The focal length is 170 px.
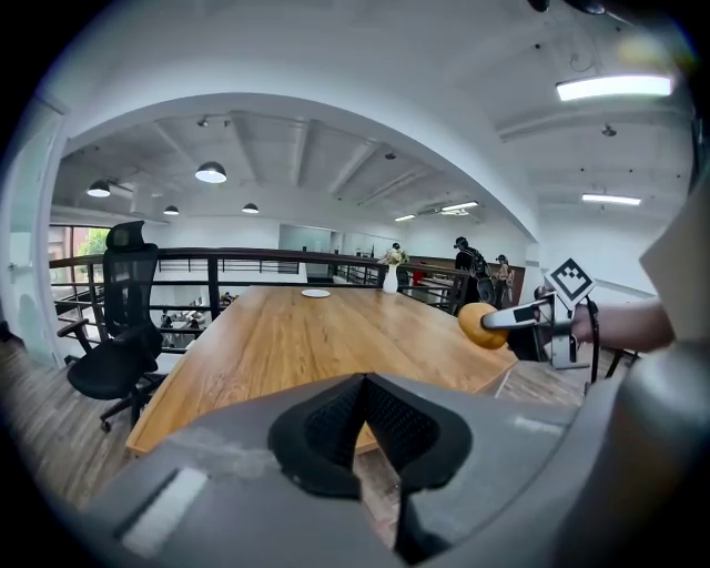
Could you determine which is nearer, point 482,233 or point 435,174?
point 435,174

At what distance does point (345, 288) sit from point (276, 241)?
5.869 metres

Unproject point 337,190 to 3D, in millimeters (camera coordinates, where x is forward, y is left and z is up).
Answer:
(5478, 695, 3424)

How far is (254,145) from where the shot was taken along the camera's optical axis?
3144mm

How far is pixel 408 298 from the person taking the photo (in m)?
1.084

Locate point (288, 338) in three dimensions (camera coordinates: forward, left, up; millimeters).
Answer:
(431, 188, -146)

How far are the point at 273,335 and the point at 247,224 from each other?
22.146 feet

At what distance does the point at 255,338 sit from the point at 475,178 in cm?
260.2

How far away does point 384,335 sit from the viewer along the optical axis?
526 mm

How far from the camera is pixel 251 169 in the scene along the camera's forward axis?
4034 millimetres

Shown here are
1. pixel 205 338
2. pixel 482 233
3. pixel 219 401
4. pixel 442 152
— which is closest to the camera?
pixel 219 401

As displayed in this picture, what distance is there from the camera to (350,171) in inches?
163.75

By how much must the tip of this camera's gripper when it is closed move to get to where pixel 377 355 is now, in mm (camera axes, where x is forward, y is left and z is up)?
(297, -44, -124)

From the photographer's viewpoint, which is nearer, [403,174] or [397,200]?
[403,174]

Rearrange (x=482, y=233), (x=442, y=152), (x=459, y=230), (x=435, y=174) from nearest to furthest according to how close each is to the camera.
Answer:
(x=442, y=152) < (x=435, y=174) < (x=482, y=233) < (x=459, y=230)

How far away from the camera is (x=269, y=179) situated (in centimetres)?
487.5

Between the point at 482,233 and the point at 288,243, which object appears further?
the point at 288,243

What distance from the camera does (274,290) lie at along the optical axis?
924 millimetres

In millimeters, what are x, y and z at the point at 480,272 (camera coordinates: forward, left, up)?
(2274, -1932, 216)

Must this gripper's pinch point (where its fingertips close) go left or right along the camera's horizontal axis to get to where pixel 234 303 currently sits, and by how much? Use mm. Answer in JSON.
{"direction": "left", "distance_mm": 534}

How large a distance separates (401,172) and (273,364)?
507.8 cm

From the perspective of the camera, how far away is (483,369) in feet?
1.152

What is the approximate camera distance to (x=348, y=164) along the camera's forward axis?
404.9 cm

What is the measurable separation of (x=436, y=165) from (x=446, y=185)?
333.1 centimetres

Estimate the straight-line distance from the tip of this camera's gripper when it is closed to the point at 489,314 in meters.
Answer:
0.224

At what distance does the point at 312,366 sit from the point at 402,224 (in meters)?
7.447

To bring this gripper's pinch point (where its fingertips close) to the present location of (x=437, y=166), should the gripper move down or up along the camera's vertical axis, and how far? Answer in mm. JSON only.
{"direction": "up", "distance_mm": 1407}
